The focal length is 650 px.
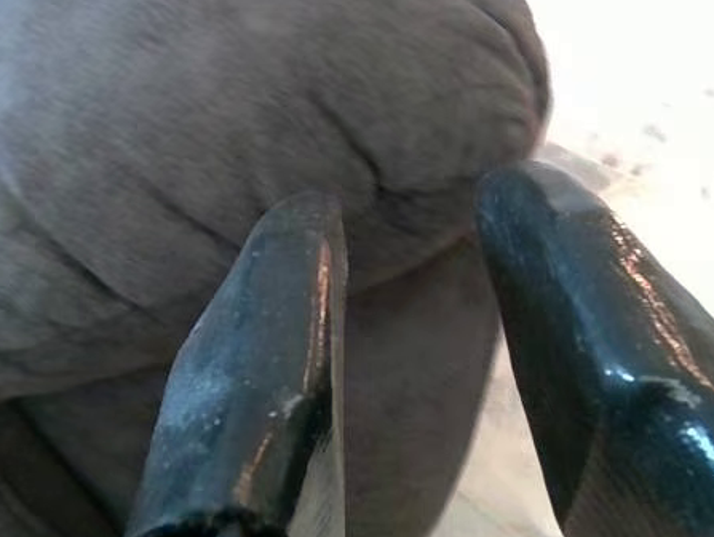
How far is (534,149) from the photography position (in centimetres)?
17.6

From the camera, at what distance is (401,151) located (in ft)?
0.50

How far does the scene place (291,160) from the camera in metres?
0.15

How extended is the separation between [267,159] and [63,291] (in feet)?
0.21

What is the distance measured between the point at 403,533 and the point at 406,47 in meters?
0.30

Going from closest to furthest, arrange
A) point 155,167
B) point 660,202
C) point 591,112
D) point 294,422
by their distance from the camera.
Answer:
point 294,422, point 155,167, point 660,202, point 591,112

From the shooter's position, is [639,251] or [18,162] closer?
[639,251]

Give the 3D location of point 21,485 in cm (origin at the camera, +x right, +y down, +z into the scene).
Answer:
(-15.5, 10.0, 30.1)

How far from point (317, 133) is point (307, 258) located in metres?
0.08

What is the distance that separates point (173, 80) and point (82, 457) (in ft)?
0.75

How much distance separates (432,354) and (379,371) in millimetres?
22

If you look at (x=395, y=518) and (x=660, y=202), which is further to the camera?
(x=660, y=202)

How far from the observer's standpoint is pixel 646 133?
96.5 centimetres

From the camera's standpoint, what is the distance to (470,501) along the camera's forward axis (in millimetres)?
617

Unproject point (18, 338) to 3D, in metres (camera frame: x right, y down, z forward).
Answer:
(-0.091, 0.019, 0.173)

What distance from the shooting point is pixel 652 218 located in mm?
845

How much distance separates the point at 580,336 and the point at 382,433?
23.9cm

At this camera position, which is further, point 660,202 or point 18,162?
point 660,202

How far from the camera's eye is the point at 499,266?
0.09 meters

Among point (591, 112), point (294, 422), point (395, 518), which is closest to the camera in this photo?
point (294, 422)

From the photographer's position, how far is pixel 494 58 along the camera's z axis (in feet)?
0.54

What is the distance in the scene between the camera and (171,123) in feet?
0.49

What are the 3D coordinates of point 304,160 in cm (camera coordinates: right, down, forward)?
(-1.2, -2.6, 15.0)
